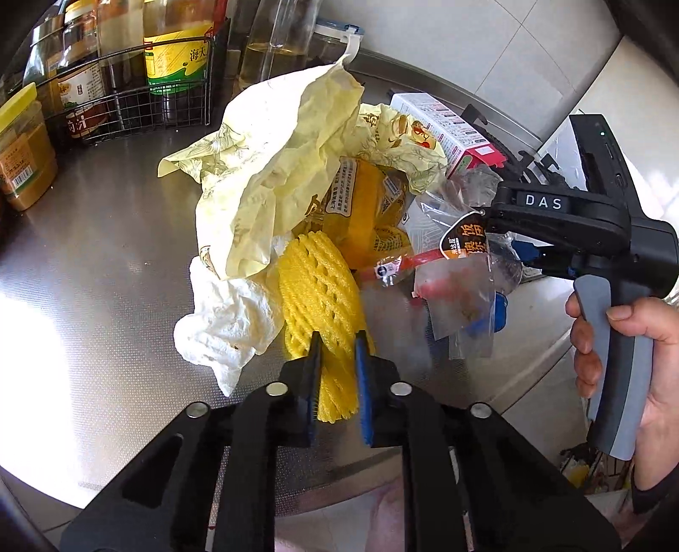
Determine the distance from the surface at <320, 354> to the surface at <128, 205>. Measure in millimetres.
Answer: 173
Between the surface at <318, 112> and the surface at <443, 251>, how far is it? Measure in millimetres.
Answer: 94
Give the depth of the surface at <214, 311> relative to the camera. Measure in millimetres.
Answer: 113
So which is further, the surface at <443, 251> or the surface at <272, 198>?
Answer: surface at <443, 251>
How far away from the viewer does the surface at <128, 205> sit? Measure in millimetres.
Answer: 140
